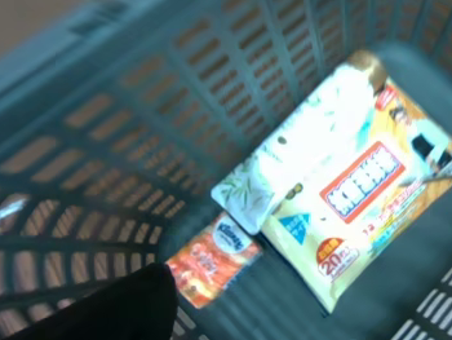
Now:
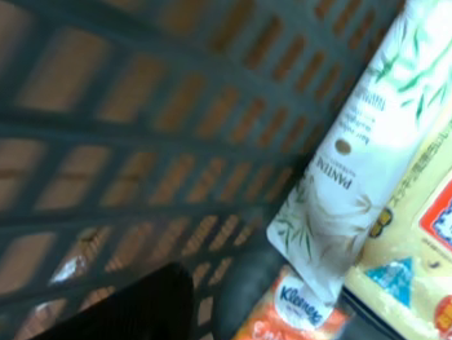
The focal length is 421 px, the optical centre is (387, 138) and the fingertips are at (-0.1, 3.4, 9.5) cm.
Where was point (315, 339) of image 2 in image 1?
[235, 261]
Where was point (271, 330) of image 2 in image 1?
[205, 250]
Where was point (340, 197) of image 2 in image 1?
[274, 169]
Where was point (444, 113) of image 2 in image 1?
[345, 133]
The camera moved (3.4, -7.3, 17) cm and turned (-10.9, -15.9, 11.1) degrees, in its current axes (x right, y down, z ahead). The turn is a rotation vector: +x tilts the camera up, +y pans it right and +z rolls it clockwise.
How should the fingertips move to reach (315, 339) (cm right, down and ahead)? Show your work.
Same point in image 1: (235, 261)
Lens distortion: small
Corrected for the turn = (235, 261) rotated by (10.9, 15.9, -11.1) degrees = (377, 187)
Shift in y = 187 − 339 = -152 px
Pixels from centre = 187 − 138 = 49 px
Depth = (focal length × move down − pixels from centre × move ahead) / shift = (421 × (-7.3) − 49 × 17) / (-152) = (-3073.3 − 833) / (-152) = -3906.3 / (-152) = 25.7 cm
Right of the camera = (x − centre x) × depth / focal length = (315 − 387) × 25.7 / 421 = -4.4 cm
Down from the camera = (y − centre y) × depth / focal length = (339 − 138) × 25.7 / 421 = 12.3 cm
Offset = (right, down, depth) − fingertips = (-4.4, 12.3, 25.7) − (-0.1, 3.4, 9.5) = (-4.3, 8.9, 16.2) cm
Between the fingers? no
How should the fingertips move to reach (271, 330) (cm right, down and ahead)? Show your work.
Same point in image 1: (205, 250)
Lens distortion: small
Corrected for the turn = (205, 250) rotated by (10.9, 15.9, -11.1) degrees = (350, 181)
Shift in y = 181 − 330 = -149 px
Pixels from centre = 181 − 138 = 43 px
Depth = (focal length × move down − pixels from centre × move ahead) / shift = (421 × (-7.3) − 43 × 17) / (-149) = (-3073.3 − 731) / (-149) = -3804.3 / (-149) = 25.5 cm
Right of the camera = (x − centre x) × depth / focal length = (271 − 387) × 25.5 / 421 = -7.0 cm
Down from the camera = (y − centre y) × depth / focal length = (330 − 138) × 25.5 / 421 = 11.6 cm
Offset = (right, down, depth) − fingertips = (-7.0, 11.6, 25.5) − (-0.1, 3.4, 9.5) = (-6.9, 8.2, 16.0) cm
Between the fingers? no
